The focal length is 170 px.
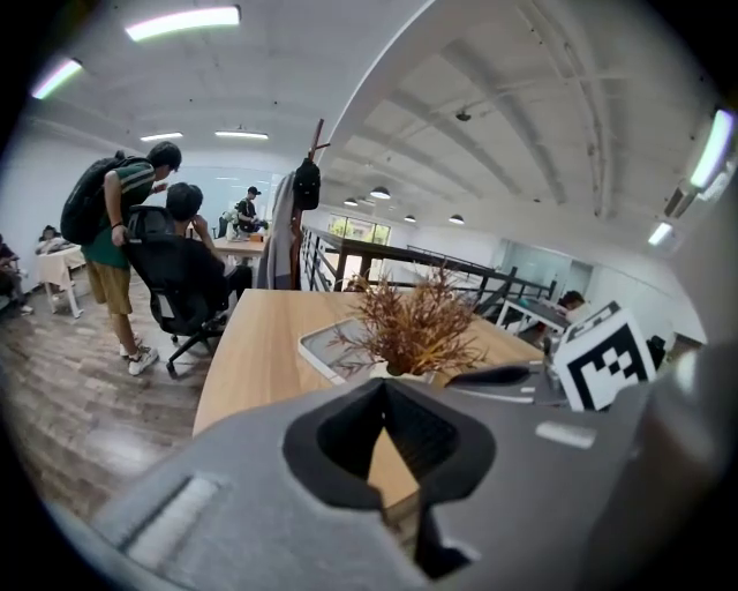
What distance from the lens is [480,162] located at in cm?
321.4

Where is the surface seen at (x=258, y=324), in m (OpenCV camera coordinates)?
(-0.345, 0.092, 0.455)

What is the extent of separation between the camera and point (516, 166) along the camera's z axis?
295.5cm

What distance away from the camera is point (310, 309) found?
2.043ft

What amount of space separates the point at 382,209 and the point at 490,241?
4.169 meters

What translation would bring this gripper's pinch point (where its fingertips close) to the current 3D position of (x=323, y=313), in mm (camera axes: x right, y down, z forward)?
(-198, 18, 508)

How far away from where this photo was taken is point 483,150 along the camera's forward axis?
285.9 centimetres

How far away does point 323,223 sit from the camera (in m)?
5.984

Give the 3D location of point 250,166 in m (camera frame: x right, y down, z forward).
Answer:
(-3.145, -3.213, 3.250)

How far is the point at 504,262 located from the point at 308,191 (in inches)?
276.50

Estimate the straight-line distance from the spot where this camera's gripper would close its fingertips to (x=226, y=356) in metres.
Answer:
0.412

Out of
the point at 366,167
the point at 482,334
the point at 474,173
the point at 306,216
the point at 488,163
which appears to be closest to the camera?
the point at 482,334

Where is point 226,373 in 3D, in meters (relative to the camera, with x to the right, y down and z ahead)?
(-0.305, 0.164, 0.274)

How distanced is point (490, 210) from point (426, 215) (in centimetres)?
243.0

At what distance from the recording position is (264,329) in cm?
44.3

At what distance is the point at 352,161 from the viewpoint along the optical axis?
14.286ft

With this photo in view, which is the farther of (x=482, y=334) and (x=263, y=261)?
(x=263, y=261)

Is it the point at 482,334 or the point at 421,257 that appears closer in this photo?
the point at 482,334

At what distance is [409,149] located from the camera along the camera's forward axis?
12.083 ft

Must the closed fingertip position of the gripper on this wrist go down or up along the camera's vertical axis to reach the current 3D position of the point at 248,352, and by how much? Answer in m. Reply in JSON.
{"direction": "down", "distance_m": 0.086}

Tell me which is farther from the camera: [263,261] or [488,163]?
[488,163]

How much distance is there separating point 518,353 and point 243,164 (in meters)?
5.836

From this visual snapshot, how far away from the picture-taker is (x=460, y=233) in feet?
19.739

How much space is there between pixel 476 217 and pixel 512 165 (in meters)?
2.584

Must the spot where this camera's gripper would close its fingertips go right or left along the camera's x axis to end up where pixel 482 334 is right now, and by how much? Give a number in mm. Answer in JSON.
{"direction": "right", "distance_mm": 481}

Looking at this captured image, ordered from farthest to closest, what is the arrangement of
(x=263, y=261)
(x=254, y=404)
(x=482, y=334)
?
(x=263, y=261) > (x=482, y=334) > (x=254, y=404)

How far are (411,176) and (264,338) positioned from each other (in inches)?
245.81
